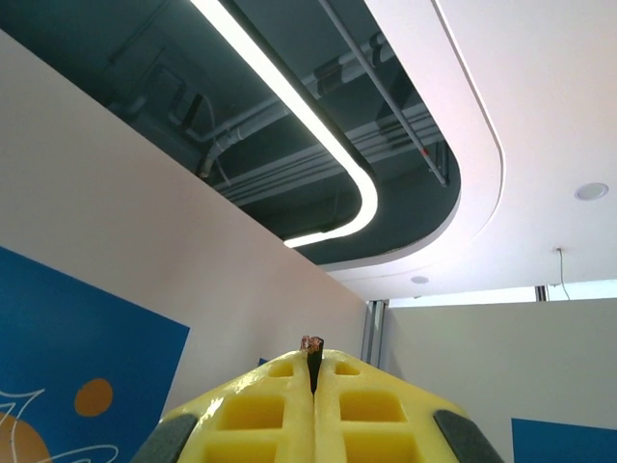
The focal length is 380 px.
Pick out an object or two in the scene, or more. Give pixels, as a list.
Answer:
- black cable [310,343]

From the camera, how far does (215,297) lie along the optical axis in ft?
1.628

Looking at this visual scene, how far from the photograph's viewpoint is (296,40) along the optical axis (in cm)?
190.2

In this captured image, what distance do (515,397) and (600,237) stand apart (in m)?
2.144

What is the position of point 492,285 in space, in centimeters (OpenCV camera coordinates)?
(141.7, 41.9, 292.1)

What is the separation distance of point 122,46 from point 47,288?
2069mm

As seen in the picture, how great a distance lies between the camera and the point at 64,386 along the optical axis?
0.345m

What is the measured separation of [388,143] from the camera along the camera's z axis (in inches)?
91.92

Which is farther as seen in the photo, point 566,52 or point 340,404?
point 566,52

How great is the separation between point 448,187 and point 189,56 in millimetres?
1758

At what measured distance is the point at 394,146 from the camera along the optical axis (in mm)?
2346

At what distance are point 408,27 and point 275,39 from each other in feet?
2.632

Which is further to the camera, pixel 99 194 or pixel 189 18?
pixel 189 18

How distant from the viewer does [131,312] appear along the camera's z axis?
1.335ft

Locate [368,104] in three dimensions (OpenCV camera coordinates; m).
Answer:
(0.349, -0.737, 2.212)

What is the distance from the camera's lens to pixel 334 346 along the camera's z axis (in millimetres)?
675

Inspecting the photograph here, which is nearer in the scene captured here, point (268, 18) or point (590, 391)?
point (590, 391)

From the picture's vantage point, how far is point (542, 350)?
23.18 inches
